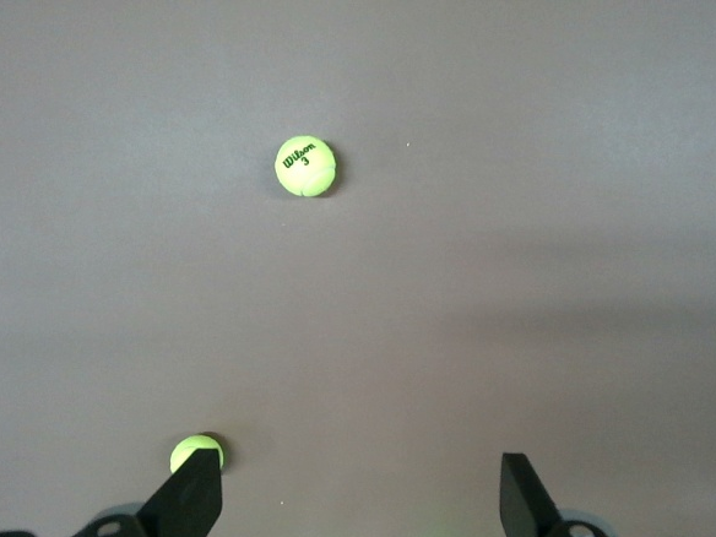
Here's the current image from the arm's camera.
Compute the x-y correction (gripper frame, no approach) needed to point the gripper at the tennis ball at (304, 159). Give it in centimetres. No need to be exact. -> 9 centimetres to the left, 18 centimetres up
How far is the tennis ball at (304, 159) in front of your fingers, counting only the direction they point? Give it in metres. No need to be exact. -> ~0.38 metres
